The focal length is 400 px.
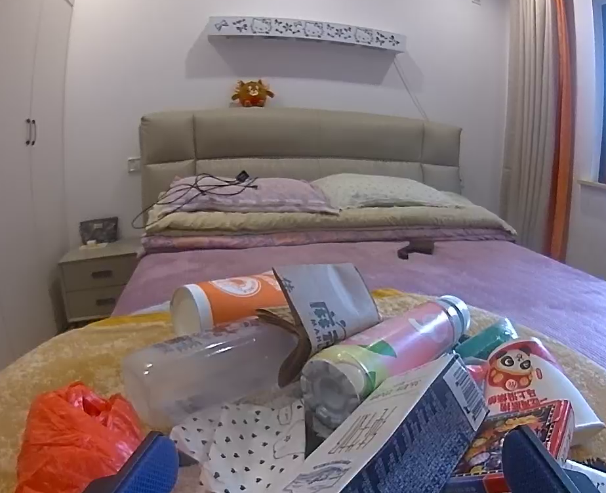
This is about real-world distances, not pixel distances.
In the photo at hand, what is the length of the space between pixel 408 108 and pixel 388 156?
0.442 metres

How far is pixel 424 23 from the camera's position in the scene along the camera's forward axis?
2.350 meters

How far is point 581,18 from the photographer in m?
1.817

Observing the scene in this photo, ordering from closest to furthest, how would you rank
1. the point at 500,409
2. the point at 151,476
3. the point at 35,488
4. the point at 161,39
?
the point at 151,476 → the point at 35,488 → the point at 500,409 → the point at 161,39

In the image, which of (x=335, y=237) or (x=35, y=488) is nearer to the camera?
(x=35, y=488)

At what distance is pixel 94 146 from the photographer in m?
2.082

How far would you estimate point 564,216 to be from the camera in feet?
6.931

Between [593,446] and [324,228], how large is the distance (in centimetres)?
148.2

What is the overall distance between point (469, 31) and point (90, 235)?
2791 millimetres

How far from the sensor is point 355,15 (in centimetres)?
224.0

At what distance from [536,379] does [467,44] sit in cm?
288.2

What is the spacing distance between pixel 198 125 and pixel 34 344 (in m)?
1.353

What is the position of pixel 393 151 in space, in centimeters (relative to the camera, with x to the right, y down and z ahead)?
(52.4, -57.8, 232.3)

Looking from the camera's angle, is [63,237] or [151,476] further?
[63,237]

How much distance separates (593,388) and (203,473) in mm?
302

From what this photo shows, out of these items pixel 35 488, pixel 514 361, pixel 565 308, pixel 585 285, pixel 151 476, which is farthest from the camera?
pixel 585 285

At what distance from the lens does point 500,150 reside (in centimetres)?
263.3

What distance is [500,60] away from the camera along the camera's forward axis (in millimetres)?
2513

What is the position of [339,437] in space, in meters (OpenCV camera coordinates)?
(0.016, 0.089, 0.173)

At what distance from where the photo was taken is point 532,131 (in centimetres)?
227.6

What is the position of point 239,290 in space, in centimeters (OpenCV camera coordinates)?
(-5.2, 3.5, 32.9)

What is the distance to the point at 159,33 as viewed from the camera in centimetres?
203.1

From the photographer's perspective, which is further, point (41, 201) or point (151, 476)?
point (41, 201)
